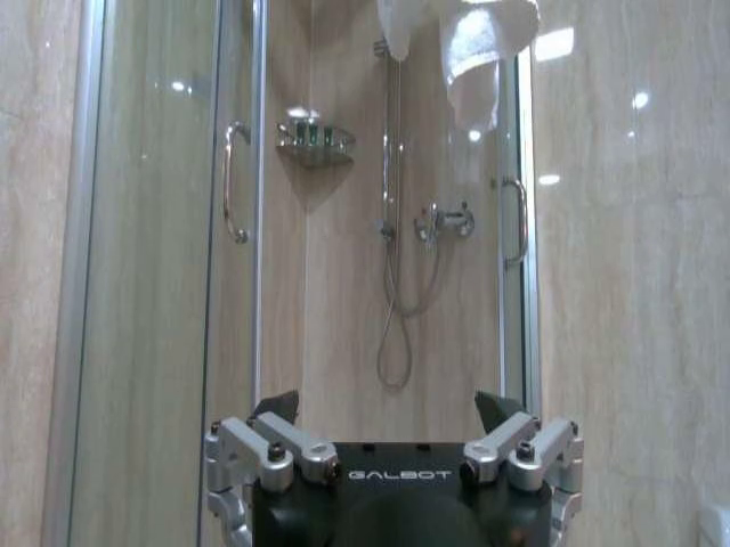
Prompt: How much larger is the depth of point (434, 411) than that of point (29, 368)? Give it in centimetres. Tell me briefly.
Response: The range offset of point (434, 411) beyond point (29, 368) is 54.5 centimetres.

Prompt: How much larger is the depth of point (566, 181) than that of point (50, 389)? Give it in centimetres. Tell me briefly.
Response: The range offset of point (566, 181) beyond point (50, 389) is 40.3 centimetres.

Prompt: What's the range from the camera to point (95, 350)? Give it in centimetres. Tell me briefly.
Response: The distance from the camera to point (95, 350) is 75.4 centimetres.

Prompt: What's the range from the camera to point (403, 23)? Give it in centimetres. Tell me briefly.
Response: Looking through the camera, point (403, 23) is about 67.5 centimetres away.

